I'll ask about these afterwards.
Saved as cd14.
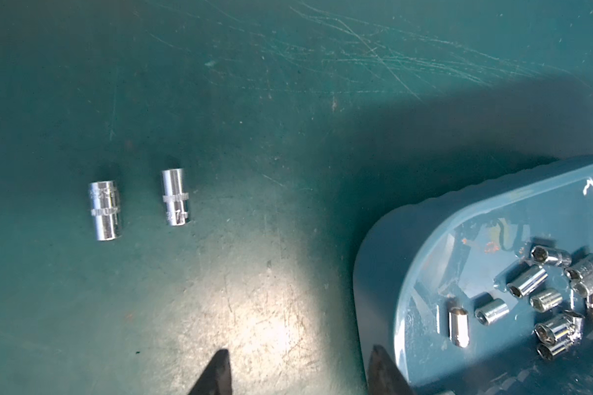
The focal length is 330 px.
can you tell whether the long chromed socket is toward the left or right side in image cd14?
left
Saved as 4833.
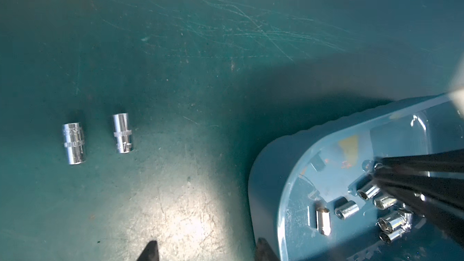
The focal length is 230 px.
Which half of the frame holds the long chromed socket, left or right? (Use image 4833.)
left
